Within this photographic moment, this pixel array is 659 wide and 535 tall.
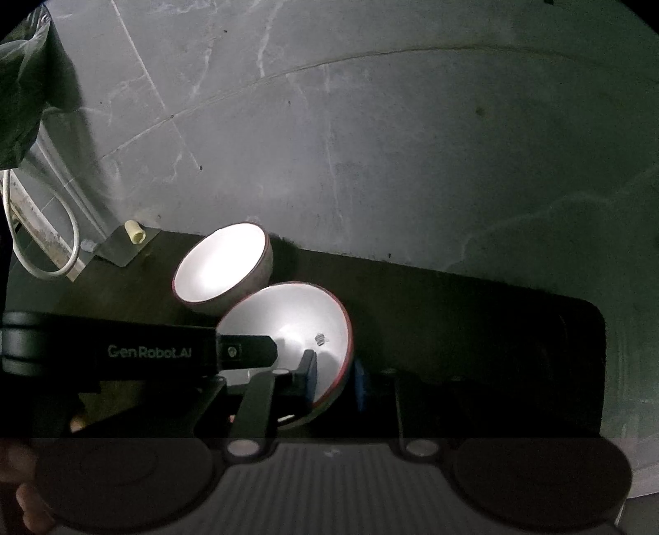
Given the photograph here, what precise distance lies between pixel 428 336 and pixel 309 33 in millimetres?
179

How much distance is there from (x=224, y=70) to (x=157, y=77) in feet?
0.251

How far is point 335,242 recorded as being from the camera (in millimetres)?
236

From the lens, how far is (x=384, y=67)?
0.380ft

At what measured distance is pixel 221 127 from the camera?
19.1cm

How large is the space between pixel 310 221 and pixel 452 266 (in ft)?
0.363

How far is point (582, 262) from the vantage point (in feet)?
0.444

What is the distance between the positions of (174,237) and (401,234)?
0.992 feet

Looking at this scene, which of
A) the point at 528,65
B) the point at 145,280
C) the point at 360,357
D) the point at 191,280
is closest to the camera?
the point at 528,65

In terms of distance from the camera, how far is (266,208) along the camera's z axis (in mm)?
244

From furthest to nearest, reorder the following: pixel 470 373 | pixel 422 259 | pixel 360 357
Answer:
pixel 422 259 → pixel 360 357 → pixel 470 373

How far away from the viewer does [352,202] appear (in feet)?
0.645

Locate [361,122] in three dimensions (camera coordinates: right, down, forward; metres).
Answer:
(0.015, -0.089, 0.147)

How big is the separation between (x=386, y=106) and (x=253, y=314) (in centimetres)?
14.1

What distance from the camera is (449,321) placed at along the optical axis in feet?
0.570

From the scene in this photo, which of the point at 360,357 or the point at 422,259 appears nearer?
the point at 360,357

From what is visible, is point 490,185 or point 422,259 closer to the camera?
point 490,185

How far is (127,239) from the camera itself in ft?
1.367

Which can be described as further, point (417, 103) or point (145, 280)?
point (145, 280)

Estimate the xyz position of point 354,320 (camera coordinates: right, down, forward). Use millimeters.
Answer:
(13, 21, 195)

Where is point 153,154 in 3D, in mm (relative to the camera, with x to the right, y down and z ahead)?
(-185, -137, 254)

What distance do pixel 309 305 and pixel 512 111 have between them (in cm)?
14.8

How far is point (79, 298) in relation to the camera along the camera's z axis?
1.206 feet
